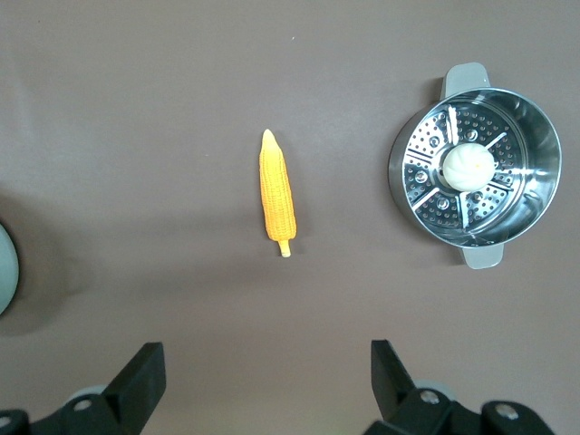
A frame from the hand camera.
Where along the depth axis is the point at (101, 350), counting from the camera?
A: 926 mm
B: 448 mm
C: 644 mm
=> C: 644 mm
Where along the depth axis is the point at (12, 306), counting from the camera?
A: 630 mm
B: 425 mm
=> A: 630 mm
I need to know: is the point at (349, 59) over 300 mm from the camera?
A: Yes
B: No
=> A: Yes
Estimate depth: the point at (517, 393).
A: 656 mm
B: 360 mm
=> A: 656 mm
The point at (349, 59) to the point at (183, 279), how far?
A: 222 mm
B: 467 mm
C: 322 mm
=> B: 467 mm
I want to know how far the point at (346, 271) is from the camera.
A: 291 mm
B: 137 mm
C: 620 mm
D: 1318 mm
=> C: 620 mm
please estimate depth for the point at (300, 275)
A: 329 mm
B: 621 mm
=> B: 621 mm
